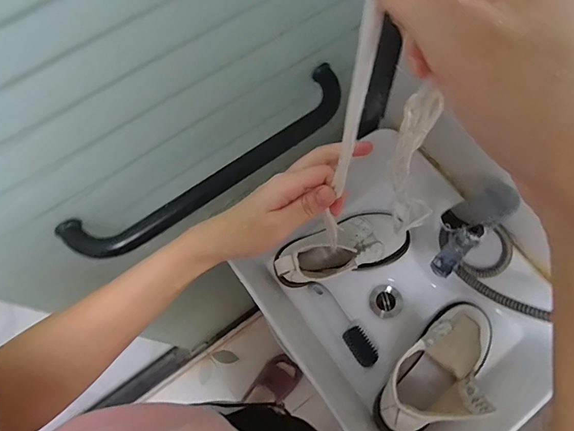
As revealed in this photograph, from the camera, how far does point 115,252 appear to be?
0.453 m

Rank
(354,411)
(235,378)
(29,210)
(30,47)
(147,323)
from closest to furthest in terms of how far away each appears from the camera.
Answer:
(30,47) → (147,323) → (29,210) → (354,411) → (235,378)

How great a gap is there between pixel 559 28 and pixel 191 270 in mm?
292

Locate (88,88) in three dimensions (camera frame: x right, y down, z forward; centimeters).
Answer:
(-16.7, -10.7, 34.9)

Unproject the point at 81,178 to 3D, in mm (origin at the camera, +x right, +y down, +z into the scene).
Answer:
(-208, -38, 420)

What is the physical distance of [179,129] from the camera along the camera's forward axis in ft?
1.494

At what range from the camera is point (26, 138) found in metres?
0.350

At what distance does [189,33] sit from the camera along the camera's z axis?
0.365 m

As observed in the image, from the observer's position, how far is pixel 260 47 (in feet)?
1.407

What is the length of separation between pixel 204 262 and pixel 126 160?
17.8 cm

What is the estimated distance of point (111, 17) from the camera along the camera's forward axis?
1.024 feet

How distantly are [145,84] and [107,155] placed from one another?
0.087 m

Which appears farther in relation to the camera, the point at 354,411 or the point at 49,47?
the point at 354,411

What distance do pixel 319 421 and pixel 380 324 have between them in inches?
26.00

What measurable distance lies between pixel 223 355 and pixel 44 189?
1009mm

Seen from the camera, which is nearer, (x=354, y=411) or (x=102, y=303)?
(x=102, y=303)

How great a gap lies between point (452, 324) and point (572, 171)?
0.569 m

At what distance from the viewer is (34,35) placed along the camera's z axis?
0.950 feet

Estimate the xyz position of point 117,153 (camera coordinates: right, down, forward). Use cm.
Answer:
(-17.3, -6.4, 42.4)

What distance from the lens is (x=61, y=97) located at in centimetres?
34.0

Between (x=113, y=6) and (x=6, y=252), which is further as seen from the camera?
(x=6, y=252)

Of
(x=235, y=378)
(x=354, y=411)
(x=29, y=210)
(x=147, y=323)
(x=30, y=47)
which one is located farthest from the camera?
(x=235, y=378)

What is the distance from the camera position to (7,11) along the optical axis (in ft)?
0.878
